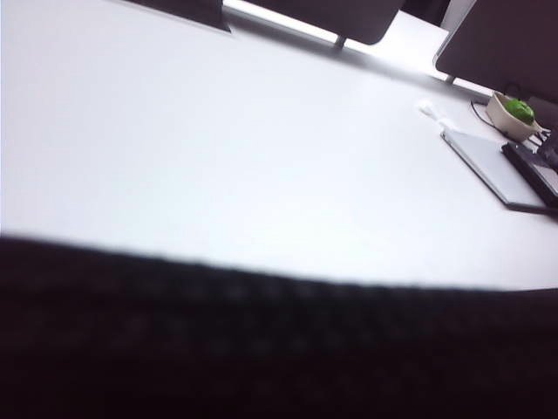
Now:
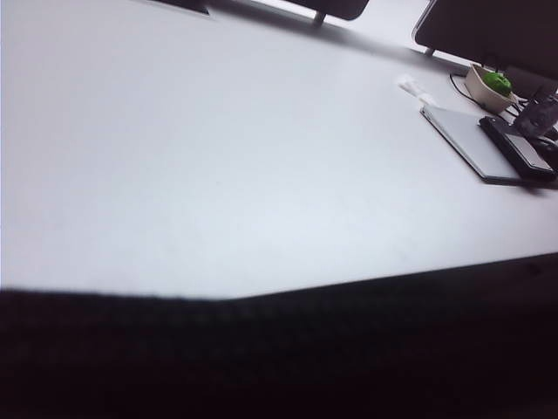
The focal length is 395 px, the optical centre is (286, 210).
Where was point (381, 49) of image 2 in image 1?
[401, 74]
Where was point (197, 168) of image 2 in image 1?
[208, 176]
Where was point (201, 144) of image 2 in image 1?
[214, 153]
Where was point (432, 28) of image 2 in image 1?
[452, 56]
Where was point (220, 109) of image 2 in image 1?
[235, 121]
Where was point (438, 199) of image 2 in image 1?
[459, 223]
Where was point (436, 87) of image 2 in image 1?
[457, 113]
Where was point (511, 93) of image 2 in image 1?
[534, 122]
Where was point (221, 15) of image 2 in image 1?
[242, 33]
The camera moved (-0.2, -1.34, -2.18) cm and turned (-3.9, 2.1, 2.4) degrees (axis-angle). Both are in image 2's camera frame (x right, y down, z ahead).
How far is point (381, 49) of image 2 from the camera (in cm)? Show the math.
In image 1: (401, 74)
Lens distortion: small
Without the rotation = (401, 74) rotated by (3.9, -2.1, -2.4) degrees = (382, 40)
Parallax in y = 40 − 49 = -9 px, too small to triangulate
Depth ≈ 105.8 cm
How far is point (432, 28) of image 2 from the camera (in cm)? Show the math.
In image 1: (452, 56)
Lens distortion: small
Without the rotation = (452, 56) rotated by (3.9, -2.1, -2.4) degrees = (433, 20)
Parallax in y = 20 − 28 = -8 px, too small to triangulate
Depth ≈ 109.4 cm
